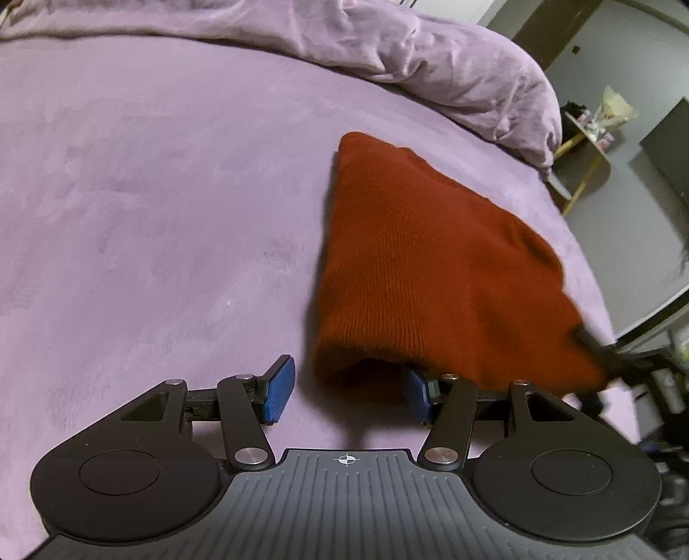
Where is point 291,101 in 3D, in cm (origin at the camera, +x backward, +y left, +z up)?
(-35.7, 6.9, 23.2)

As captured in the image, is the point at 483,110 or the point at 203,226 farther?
the point at 483,110

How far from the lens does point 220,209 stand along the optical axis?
0.22 metres

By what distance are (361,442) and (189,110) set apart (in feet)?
1.13

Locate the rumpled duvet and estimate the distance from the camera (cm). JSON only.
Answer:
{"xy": [452, 64], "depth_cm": 48.8}

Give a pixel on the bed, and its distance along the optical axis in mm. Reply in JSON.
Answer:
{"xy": [150, 207], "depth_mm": 199}

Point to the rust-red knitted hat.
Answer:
(421, 263)

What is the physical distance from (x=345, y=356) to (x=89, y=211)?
0.21 m

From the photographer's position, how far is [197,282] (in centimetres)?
18.2

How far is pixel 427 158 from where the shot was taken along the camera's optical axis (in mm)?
410

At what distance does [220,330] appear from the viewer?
0.17m

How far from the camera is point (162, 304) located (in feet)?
0.54

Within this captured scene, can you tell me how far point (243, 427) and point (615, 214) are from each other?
2.24 metres

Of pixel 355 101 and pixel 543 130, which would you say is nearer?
pixel 355 101

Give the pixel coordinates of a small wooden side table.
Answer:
(589, 142)

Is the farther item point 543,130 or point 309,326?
point 543,130

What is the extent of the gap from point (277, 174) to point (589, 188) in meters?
2.29

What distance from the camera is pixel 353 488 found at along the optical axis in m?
0.05

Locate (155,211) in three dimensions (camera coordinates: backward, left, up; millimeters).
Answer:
(-199, 137, 53)

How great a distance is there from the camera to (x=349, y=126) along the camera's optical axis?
373 mm

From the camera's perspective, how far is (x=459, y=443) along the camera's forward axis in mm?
66
